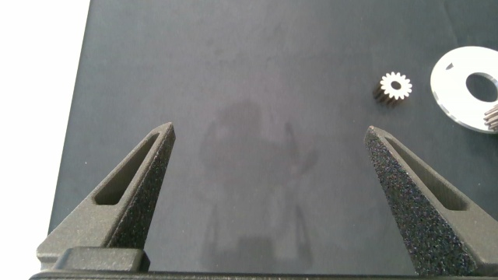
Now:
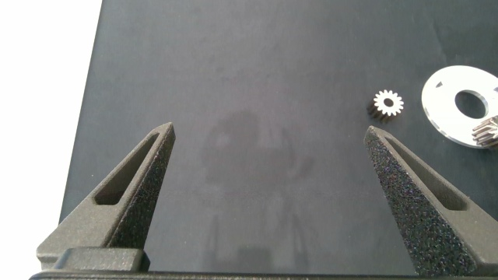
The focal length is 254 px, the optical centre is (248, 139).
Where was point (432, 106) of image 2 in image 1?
[441, 90]
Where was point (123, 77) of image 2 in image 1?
[116, 60]
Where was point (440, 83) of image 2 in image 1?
[451, 65]
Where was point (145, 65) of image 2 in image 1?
[140, 48]
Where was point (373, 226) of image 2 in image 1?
[378, 214]
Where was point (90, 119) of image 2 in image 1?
[83, 105]
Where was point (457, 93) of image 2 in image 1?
[469, 76]
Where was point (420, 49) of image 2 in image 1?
[429, 29]
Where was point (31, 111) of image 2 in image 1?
[21, 97]
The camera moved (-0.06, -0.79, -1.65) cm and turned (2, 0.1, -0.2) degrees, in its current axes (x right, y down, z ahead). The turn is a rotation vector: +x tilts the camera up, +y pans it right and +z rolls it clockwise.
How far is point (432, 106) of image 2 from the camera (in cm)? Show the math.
Same point in image 1: (441, 90)
Lens distortion: small
Corrected for the turn = (441, 90) rotated by (-2, -0.1, 0.2) degrees = (439, 100)
Shift in x = 439 - 432 = 7 px, too small to triangulate
Depth ~ 38.4 cm
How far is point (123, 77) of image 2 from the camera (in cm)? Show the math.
Same point in image 1: (116, 60)
Lens distortion: small
Corrected for the turn = (116, 60) rotated by (-2, -0.1, 0.2) degrees = (117, 69)
Shift in y = 69 - 77 = -8 px, too small to triangulate
Depth ~ 41.6 cm
